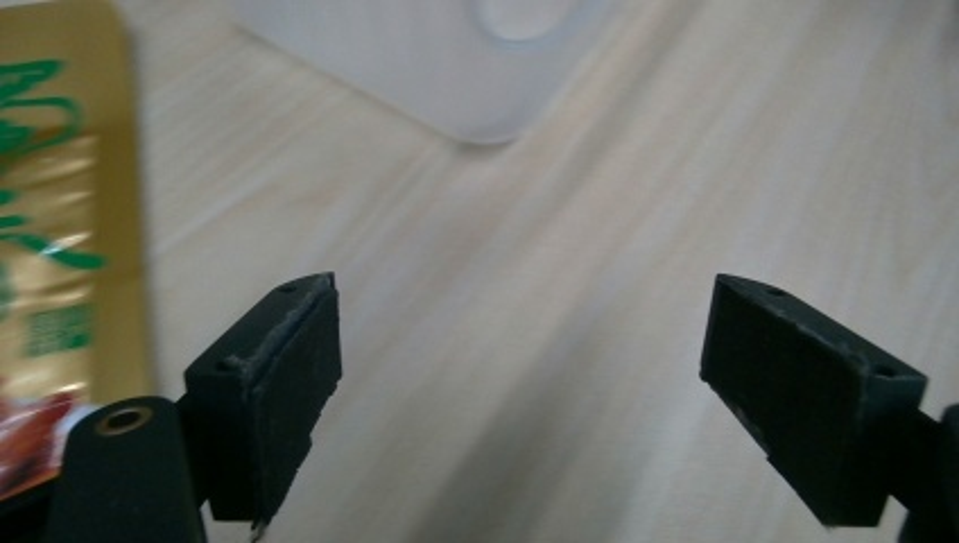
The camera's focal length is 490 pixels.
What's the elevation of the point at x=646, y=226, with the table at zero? 0.0 centimetres
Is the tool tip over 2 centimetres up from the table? yes
